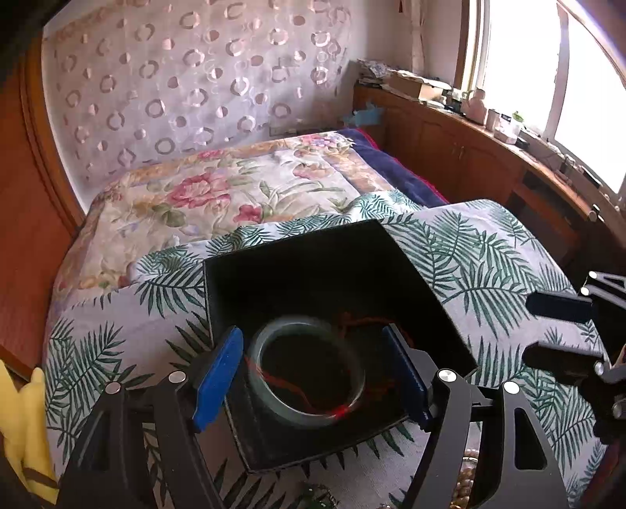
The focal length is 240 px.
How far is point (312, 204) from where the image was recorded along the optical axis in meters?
0.749

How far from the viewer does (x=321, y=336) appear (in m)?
0.168

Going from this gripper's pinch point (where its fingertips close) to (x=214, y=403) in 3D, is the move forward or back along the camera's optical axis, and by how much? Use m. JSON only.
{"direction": "back", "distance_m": 0.058}

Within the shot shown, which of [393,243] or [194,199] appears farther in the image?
[194,199]

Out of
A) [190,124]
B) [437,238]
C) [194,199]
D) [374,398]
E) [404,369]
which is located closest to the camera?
[404,369]

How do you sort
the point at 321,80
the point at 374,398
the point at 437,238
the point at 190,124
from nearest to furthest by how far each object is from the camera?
the point at 374,398, the point at 437,238, the point at 190,124, the point at 321,80

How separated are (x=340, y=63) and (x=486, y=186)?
145.8cm

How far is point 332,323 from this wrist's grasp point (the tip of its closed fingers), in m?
0.048

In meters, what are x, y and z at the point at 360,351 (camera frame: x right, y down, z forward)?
(0.034, 0.060, 0.163)

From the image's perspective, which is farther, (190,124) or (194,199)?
(190,124)

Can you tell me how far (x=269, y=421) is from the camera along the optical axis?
13.0cm

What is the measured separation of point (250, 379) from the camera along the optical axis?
0.140 m

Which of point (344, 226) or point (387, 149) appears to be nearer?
point (344, 226)

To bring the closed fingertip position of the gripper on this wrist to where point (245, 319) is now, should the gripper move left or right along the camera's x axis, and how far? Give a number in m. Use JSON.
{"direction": "left", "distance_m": 0.048}

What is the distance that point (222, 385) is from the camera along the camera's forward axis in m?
0.082

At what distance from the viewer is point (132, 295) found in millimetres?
188

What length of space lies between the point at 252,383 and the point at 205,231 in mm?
608

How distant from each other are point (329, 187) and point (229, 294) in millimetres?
739

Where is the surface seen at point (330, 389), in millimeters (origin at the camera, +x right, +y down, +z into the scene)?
(12, 81, 145)

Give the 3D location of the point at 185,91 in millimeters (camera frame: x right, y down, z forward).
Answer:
(-890, -1228, 1173)

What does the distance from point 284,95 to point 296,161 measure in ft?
3.383

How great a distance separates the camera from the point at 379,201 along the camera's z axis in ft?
2.409

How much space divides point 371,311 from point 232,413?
127mm

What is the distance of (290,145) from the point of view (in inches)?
42.26

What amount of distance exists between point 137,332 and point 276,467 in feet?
0.549

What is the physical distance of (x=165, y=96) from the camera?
1125 mm

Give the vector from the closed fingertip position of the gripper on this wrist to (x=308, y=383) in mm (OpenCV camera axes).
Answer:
(-3, 43, 17)
